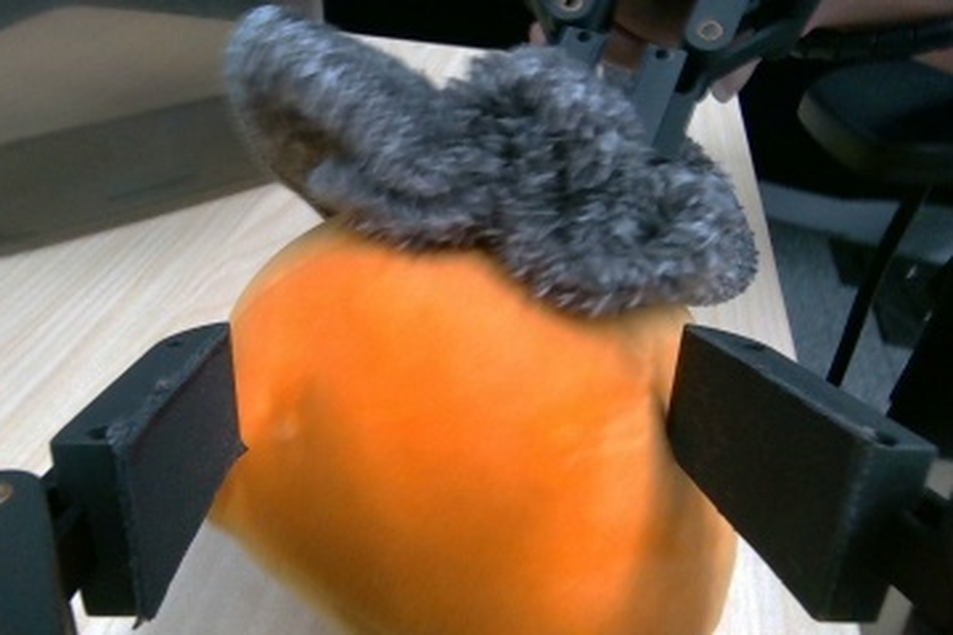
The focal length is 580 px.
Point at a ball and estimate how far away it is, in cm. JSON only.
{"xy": [451, 437], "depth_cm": 10.2}
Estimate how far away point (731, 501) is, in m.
0.08
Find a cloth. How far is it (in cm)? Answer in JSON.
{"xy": [504, 170], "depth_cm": 10.8}
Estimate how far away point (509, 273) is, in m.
0.11
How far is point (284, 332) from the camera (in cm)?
10.4
